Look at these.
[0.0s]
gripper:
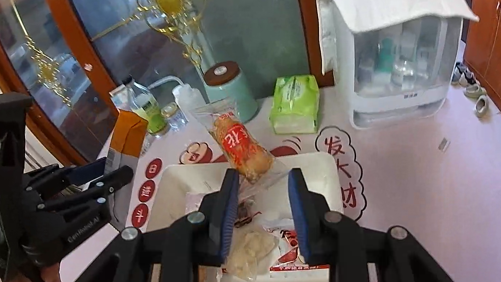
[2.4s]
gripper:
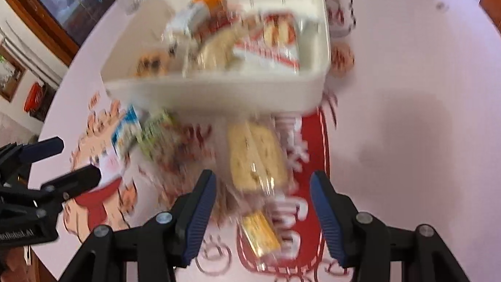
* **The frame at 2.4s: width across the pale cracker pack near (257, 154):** 0.056 meters.
